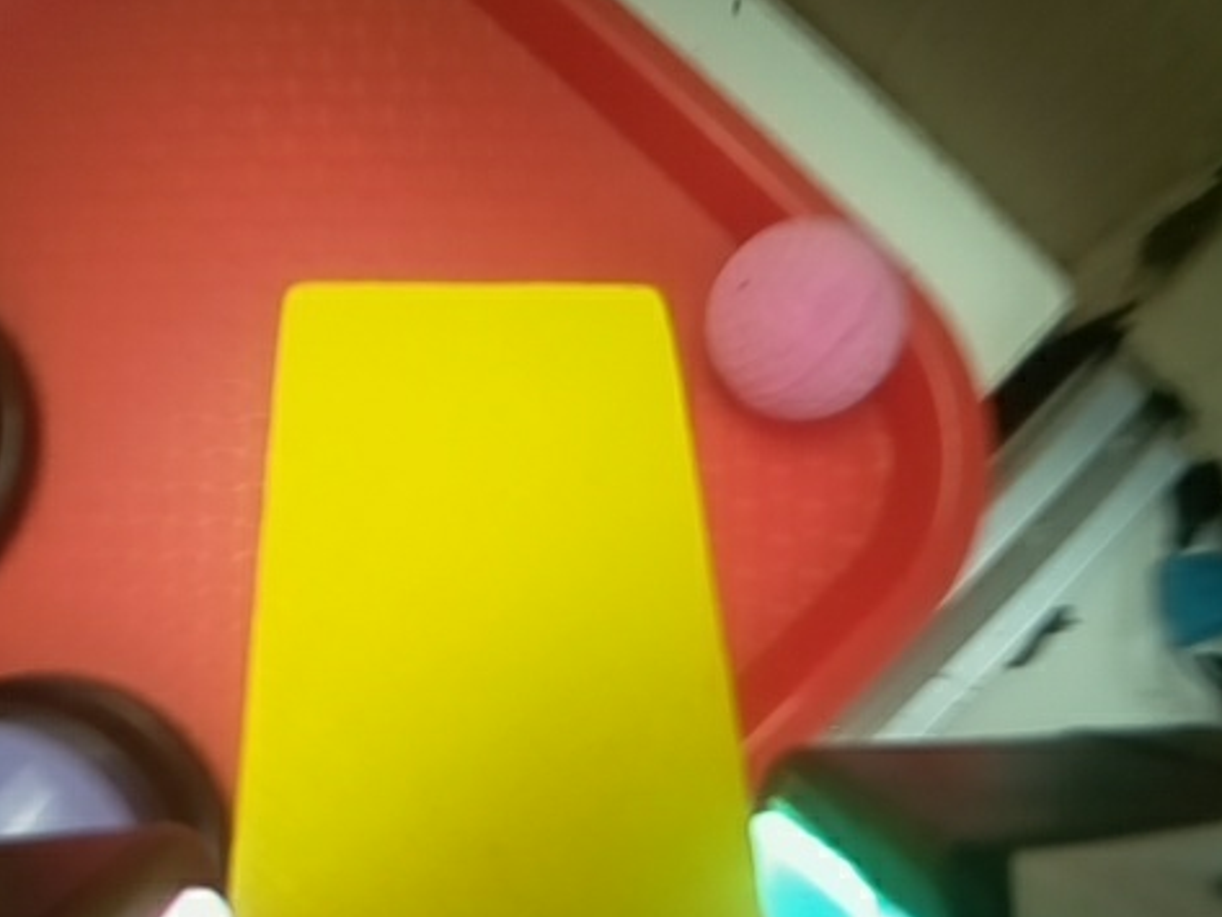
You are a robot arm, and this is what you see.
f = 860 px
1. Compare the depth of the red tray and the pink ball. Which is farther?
The red tray.
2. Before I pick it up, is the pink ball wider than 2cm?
Yes.
